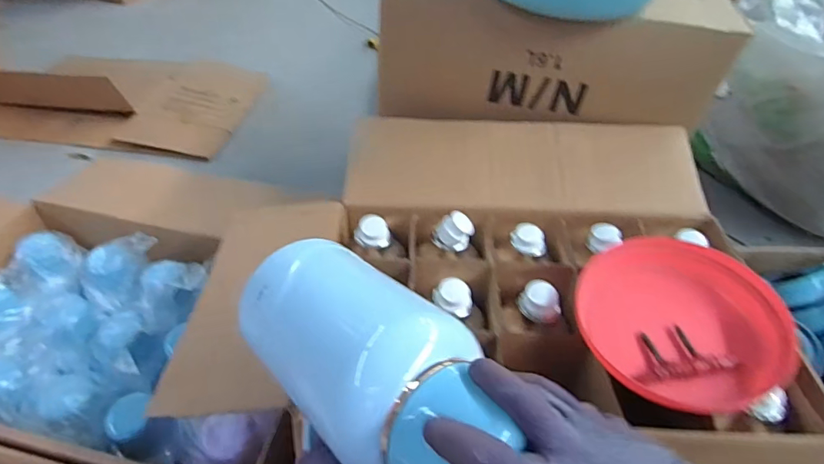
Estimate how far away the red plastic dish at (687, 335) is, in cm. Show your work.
Edge pixels: (576, 324), (795, 326)
Real size: about 27.2 cm
Size in pixels = sqrt((795 - 576)^2 + (326 - 324)^2) = 219 px
Focal length: about 480 px
Distance = focal length * real size / size in pixels = 480 * 27.2 / 219 = 59.6 cm
